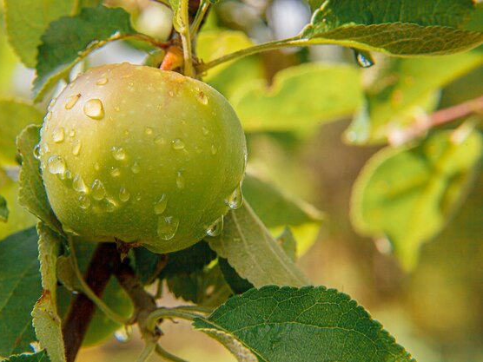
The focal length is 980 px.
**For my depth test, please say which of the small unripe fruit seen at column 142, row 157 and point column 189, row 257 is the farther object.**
Comparing point column 189, row 257 and the small unripe fruit seen at column 142, row 157, the more distant object is point column 189, row 257.

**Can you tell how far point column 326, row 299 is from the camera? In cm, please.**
The range from the camera to point column 326, row 299 is 30.1 cm.

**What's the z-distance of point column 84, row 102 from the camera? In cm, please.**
Point column 84, row 102 is at a depth of 28.9 cm.

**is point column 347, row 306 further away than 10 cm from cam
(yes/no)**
Yes.

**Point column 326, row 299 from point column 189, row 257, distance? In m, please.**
From point column 326, row 299 to point column 189, row 257 it is 0.060 m.

